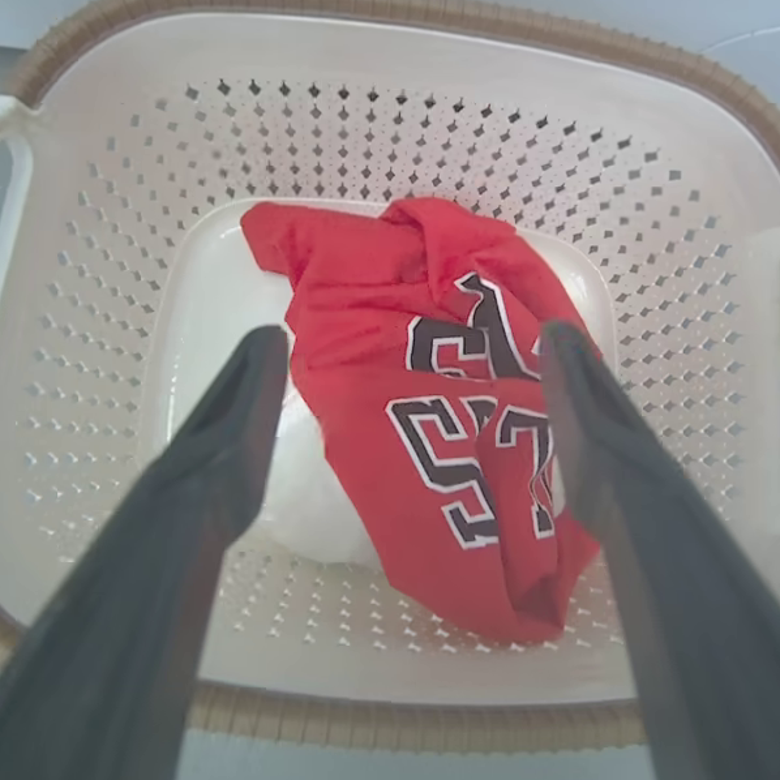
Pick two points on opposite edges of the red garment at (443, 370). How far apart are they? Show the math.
Physical size ≈ 21.5 cm
Opposite edges: (390, 208), (532, 639)
Apparent size = √((532 − 390)² + (639 − 208)²) = 454 px
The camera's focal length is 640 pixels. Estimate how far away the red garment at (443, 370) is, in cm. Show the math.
Depth = focal length × physical size / apparent size = 640 × 21.5 / 454 = 30.3 cm
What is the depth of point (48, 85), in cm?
21.9
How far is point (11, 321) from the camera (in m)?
0.221
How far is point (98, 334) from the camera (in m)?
0.283
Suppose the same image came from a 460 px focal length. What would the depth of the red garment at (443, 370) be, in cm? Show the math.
Depth = focal length × physical size / apparent size = 460 × 21.5 / 454 = 21.8 cm
